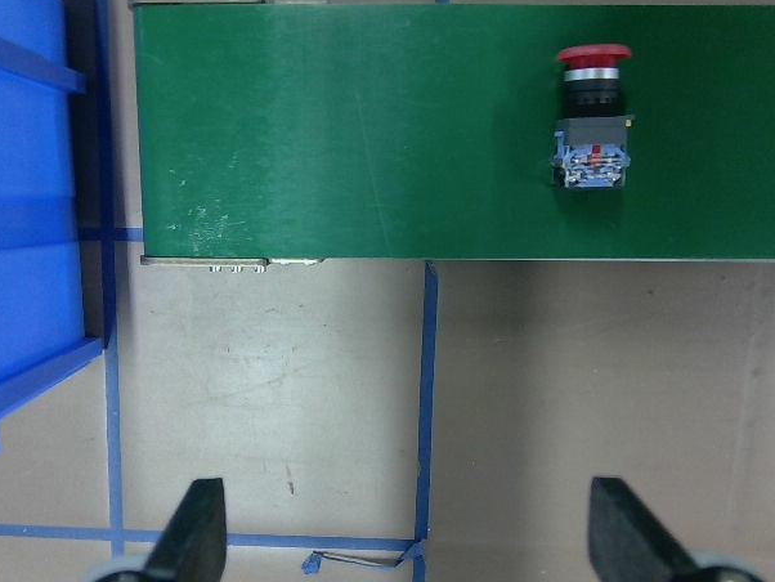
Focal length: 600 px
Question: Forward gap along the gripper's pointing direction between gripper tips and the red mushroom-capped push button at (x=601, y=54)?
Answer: It's 20.4 centimetres.

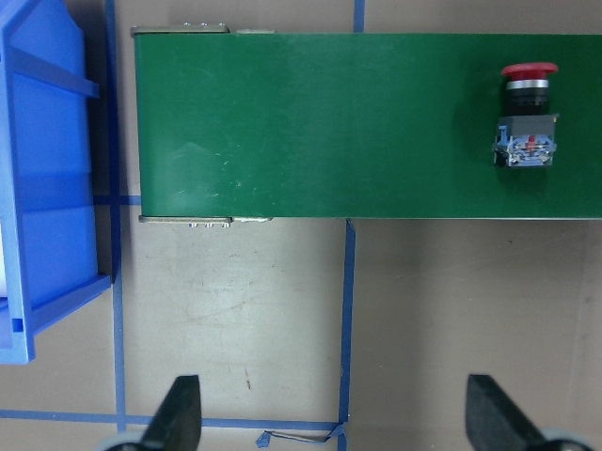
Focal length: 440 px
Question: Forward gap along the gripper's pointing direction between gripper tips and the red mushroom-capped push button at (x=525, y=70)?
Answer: It's 19.8 centimetres.

